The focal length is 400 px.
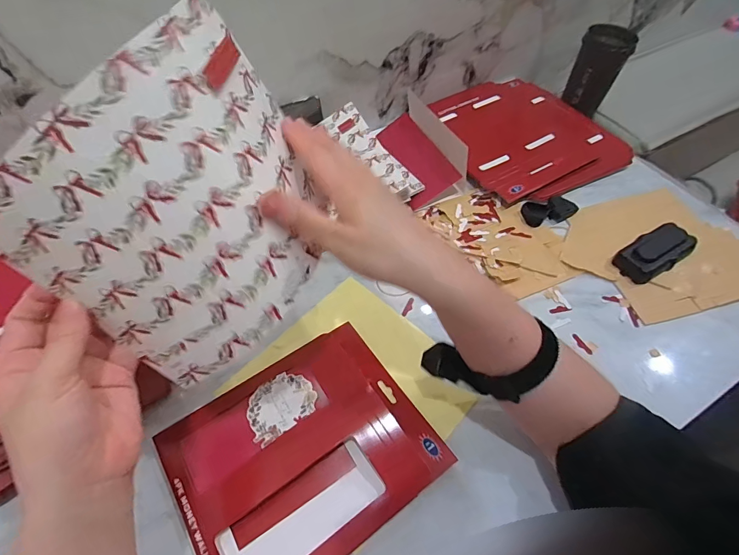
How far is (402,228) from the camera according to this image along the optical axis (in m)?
0.272

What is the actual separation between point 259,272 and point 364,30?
46.4 cm

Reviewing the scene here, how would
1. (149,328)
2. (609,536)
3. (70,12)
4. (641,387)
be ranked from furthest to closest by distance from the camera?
(641,387)
(70,12)
(609,536)
(149,328)

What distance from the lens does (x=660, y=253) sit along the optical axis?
502 mm

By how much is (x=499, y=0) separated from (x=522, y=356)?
0.607 m

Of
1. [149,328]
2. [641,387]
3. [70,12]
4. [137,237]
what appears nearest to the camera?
[137,237]

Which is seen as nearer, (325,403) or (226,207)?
(226,207)

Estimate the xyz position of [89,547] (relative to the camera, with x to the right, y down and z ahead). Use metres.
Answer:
(-0.162, 0.156, 0.231)

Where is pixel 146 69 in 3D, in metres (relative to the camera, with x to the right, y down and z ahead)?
(-0.119, -0.111, 0.213)

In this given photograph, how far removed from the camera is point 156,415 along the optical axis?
0.422m

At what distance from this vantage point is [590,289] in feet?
1.665

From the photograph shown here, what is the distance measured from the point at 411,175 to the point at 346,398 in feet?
1.148

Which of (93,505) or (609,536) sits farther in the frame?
(609,536)

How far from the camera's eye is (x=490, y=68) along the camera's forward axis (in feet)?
2.395

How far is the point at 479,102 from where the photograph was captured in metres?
0.713

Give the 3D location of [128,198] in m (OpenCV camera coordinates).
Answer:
(-0.134, -0.044, 0.222)

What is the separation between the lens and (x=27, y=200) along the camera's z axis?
215mm

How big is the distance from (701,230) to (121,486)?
710 mm

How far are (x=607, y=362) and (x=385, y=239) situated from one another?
34.7cm

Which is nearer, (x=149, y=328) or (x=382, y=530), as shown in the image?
(x=149, y=328)

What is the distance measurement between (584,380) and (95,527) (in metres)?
0.367

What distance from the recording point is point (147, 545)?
355 mm

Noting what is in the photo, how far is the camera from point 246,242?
263mm
